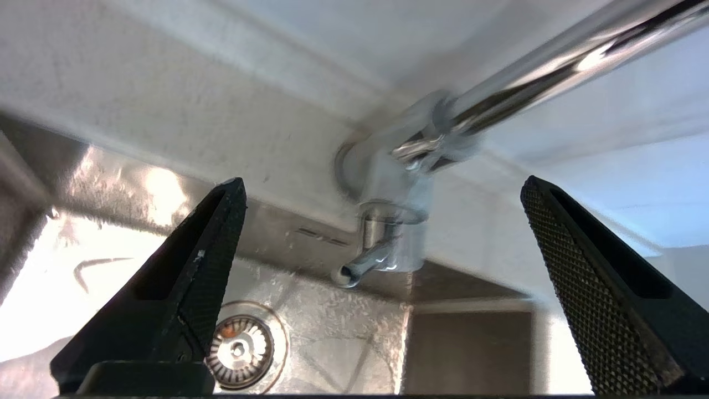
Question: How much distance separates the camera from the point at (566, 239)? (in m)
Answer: 0.093 m

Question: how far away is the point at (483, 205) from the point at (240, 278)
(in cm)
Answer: 29.7 cm

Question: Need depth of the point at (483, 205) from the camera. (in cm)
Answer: 40.6 cm

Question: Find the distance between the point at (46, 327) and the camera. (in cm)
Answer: 35.6 cm

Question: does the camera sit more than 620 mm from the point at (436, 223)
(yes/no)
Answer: no

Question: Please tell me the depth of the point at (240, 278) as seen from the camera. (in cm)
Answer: 44.0 cm

